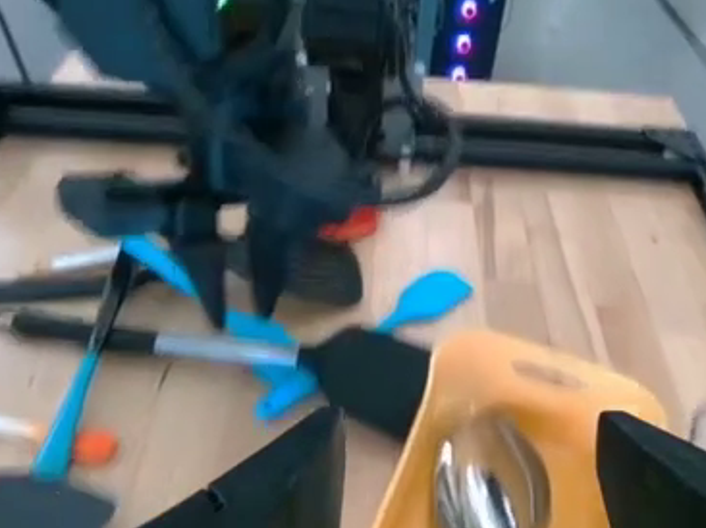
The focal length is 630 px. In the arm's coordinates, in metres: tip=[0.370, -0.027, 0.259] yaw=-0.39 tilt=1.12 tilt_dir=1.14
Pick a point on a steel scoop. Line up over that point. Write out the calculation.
Steel scoop: at (481, 492)
Spot straight below the gripper: below the picture
Gap right in the picture ≈ 0.043 m
Gap up in the picture ≈ 0.121 m
Picture right, in the arm's axes = (cos(yaw), sin(yaw)) = (cos(-0.39), sin(-0.39)) = (0.925, -0.380)
Picture up, in the arm's axes = (-sin(yaw), cos(yaw)) = (0.380, 0.925)
Move = gap right × picture right + gap up × picture up = 0.043 × (0.925, -0.380) + 0.121 × (0.380, 0.925) = (0.086, 0.096) m
Target = tip + move = (0.370, -0.027) + (0.086, 0.096) = (0.456, 0.069) m
Distance to move = √(0.086² + 0.096²) = 0.129 m
Lined up before moving (within 0.02 m)? 0.129 ≥ 0.02, so no
